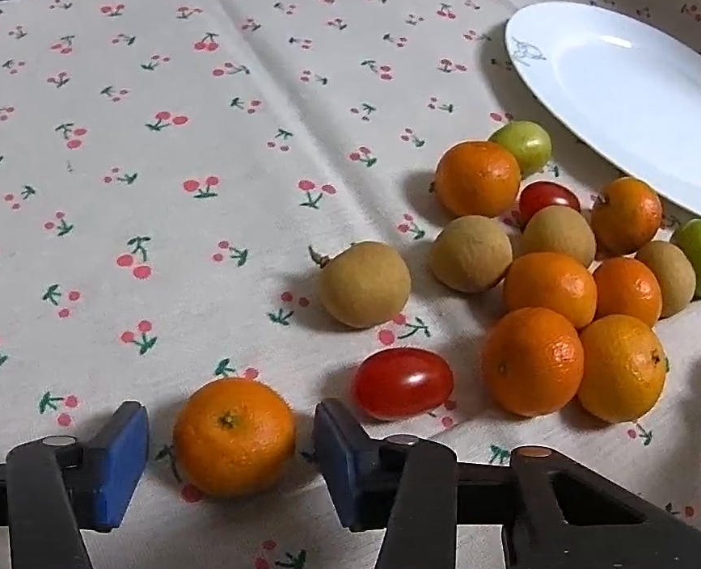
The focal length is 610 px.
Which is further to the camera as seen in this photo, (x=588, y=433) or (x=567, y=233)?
(x=567, y=233)

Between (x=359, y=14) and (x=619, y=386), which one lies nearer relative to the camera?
(x=619, y=386)

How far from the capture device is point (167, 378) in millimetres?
174

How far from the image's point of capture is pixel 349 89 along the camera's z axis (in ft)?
0.908

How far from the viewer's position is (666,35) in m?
0.368

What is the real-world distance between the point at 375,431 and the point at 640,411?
3.42 inches

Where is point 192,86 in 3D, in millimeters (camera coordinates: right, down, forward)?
(-72, -93, 263)

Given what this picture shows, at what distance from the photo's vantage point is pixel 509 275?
196 millimetres

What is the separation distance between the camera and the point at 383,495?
0.343 ft

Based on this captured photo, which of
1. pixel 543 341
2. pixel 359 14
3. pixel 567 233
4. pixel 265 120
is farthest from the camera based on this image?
pixel 359 14

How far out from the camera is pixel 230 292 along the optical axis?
197 millimetres

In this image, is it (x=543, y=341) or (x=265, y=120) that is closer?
(x=543, y=341)

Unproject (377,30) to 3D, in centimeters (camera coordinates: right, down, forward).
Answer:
(1.9, -14.1, 31.8)

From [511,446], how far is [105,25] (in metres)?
0.285

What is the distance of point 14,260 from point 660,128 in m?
0.330

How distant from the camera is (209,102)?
25.7cm

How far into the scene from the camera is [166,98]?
255mm

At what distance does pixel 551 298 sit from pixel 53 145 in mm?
203

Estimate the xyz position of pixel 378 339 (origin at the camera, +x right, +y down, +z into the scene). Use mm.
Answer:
(9, 18, 196)

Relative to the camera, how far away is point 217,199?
222 mm

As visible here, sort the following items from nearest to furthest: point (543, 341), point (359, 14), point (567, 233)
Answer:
point (543, 341) → point (567, 233) → point (359, 14)

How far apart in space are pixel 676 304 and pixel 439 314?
0.321ft
